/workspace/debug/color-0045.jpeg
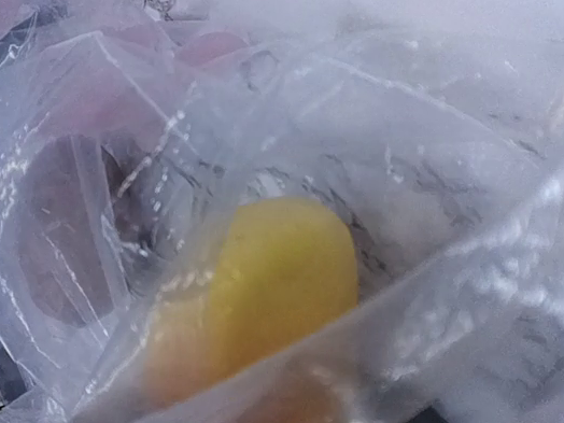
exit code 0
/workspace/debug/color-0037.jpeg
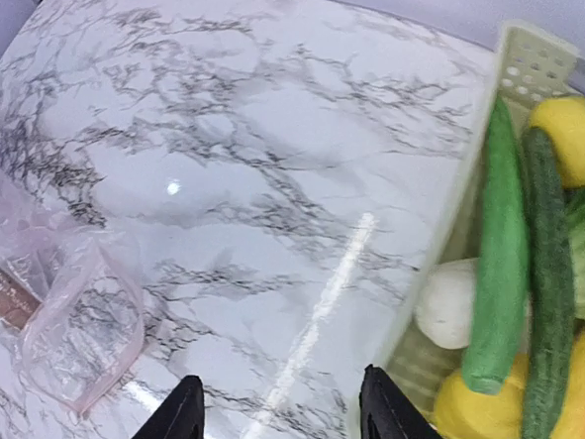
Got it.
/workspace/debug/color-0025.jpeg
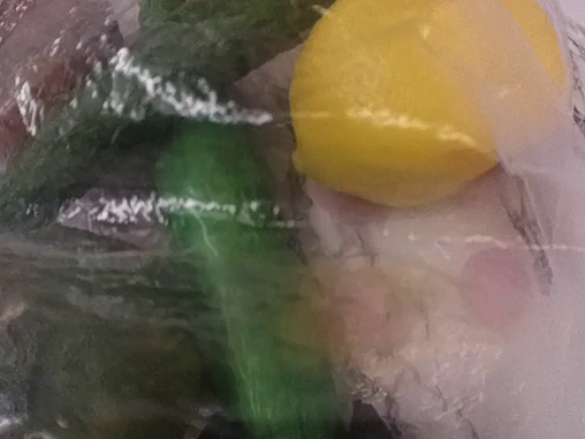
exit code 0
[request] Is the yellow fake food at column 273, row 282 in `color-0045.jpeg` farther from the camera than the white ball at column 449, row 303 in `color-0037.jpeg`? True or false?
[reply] false
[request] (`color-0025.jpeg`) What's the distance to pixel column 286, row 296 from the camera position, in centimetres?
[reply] approx. 11 cm
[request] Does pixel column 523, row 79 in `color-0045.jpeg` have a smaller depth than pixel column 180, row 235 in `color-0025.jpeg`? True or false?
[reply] true
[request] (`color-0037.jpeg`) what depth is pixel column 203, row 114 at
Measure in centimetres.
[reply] approx. 31 cm
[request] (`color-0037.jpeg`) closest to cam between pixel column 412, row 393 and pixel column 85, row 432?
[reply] pixel column 412, row 393
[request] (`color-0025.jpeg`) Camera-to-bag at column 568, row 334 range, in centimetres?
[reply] approx. 10 cm
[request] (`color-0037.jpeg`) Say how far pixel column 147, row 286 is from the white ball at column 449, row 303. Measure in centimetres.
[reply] approx. 24 cm
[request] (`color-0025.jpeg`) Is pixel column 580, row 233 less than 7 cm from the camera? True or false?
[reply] false
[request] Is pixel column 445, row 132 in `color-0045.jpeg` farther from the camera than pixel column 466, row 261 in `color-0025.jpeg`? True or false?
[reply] false
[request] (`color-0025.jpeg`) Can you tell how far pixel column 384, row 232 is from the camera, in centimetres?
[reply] approx. 12 cm
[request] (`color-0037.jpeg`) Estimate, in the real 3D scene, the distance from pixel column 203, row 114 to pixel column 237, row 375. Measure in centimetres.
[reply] approx. 23 cm
